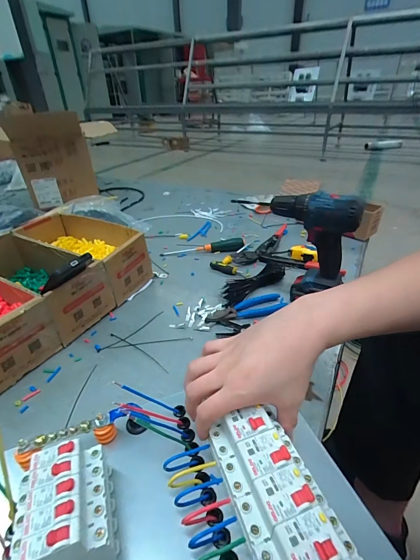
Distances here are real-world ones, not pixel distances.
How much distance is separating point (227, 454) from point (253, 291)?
0.372 metres

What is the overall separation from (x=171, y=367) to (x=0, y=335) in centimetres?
25.0

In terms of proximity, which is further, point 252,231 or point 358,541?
point 252,231

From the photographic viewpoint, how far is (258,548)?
0.801ft

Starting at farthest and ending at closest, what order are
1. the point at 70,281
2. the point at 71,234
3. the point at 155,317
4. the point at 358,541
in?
the point at 71,234 → the point at 155,317 → the point at 70,281 → the point at 358,541

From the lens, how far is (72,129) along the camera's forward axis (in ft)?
3.530

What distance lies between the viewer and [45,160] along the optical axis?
1.060 metres

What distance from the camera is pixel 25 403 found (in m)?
0.443

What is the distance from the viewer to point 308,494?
25.1 cm

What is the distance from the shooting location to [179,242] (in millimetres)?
892

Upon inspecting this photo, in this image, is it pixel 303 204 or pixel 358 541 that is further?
pixel 303 204

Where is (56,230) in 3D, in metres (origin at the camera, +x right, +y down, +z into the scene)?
(-0.395, -0.127, 0.777)

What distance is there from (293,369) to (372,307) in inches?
3.96

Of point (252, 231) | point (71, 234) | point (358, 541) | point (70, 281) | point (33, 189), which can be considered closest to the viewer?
point (358, 541)

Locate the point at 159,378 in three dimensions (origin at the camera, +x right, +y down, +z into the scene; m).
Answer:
(-0.078, 0.152, 0.468)

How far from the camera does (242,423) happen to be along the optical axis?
0.310m

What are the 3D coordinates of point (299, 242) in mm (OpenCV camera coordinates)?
(262, -111, 890)

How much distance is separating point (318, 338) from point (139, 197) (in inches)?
45.43

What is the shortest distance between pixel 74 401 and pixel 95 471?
17.4cm

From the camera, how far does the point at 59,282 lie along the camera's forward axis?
48.5 cm

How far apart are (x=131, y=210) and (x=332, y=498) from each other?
1.128 m

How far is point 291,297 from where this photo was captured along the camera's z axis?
61.2cm
